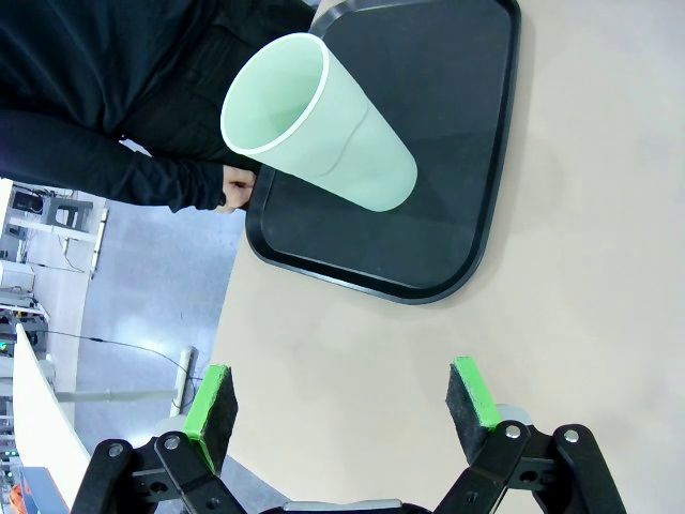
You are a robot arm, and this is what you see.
i need the depth for point x=180, y=235
A) 1949 mm B) 1086 mm C) 3496 mm
Answer: A) 1949 mm
Give the depth of point x=112, y=317 relative to the camera.
A) 4823 mm B) 2262 mm C) 10284 mm
Answer: B) 2262 mm
Please report the distance between the lens and point x=285, y=54.
A) 125 mm B) 235 mm
Answer: B) 235 mm
Quick one: depth of point x=620, y=429?
A) 207 mm B) 146 mm
Answer: A) 207 mm
